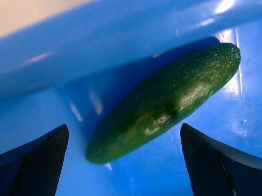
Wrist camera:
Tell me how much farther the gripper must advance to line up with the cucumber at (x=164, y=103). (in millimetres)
11 millimeters
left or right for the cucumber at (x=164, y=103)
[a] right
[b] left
a
